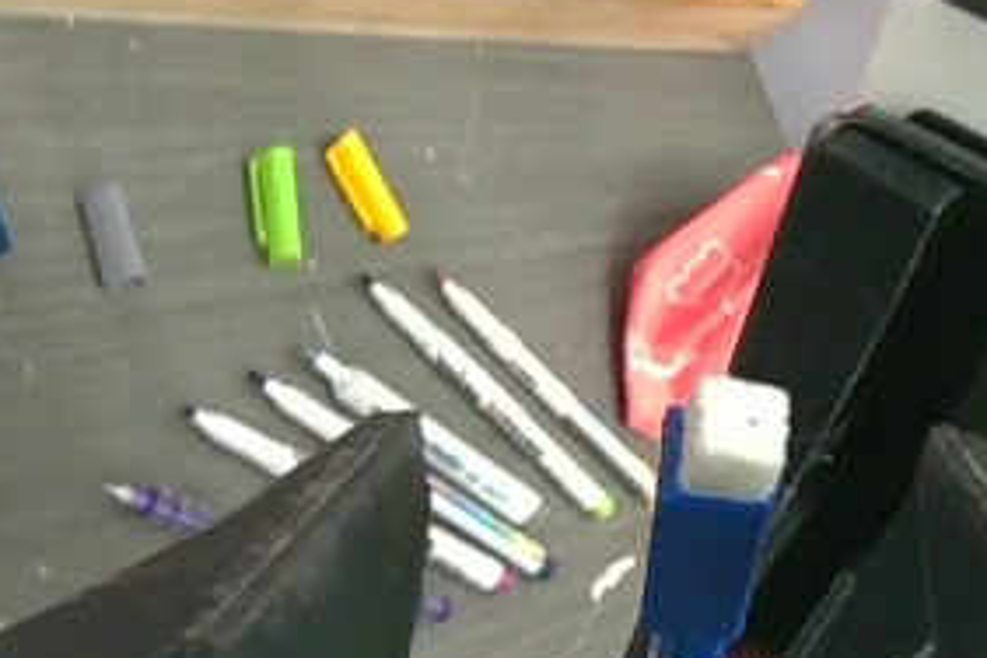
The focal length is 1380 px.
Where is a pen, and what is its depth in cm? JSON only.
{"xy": [414, 323], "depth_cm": 48.9}
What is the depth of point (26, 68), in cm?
40.8
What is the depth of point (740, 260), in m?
0.595
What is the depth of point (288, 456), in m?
0.421
